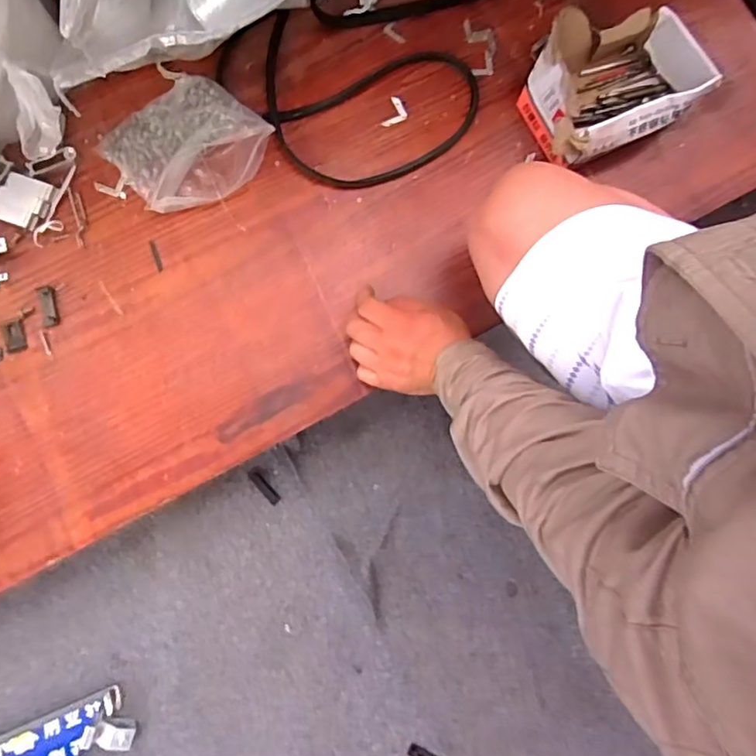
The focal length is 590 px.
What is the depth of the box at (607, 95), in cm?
63.9
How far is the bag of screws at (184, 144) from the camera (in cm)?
64.1
